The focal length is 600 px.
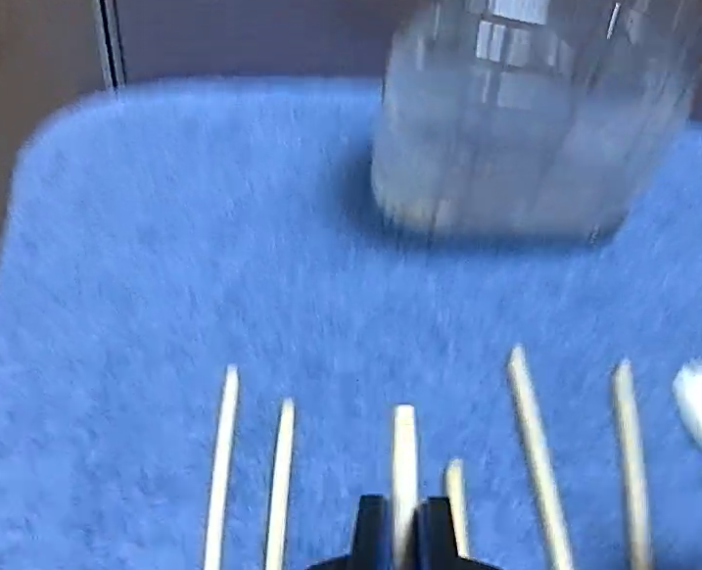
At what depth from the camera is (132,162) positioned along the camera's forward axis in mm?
308

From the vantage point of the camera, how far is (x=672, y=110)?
23.2 cm

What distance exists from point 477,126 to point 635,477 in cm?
15.8

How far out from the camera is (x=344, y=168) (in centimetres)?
31.7

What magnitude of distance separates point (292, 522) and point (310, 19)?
275mm

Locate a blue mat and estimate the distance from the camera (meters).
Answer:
(180, 284), 0.262 meters

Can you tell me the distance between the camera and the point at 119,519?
196 millimetres

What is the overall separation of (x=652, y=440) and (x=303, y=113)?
25.6 centimetres

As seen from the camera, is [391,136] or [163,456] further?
[391,136]

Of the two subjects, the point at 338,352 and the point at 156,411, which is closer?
the point at 156,411

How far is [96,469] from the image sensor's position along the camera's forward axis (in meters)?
0.21

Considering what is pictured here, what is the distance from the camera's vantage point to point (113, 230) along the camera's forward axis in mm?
278

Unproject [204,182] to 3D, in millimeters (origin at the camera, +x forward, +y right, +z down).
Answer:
(303, -76, -54)

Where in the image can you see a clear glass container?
(513, 108)

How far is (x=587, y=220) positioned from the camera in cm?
28.6

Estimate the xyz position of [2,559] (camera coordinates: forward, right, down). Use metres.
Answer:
(0.180, -0.133, 0.096)

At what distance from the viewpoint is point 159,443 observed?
21.6 centimetres

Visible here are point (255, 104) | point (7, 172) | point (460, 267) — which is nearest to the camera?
point (460, 267)

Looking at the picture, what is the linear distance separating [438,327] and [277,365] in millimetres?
72
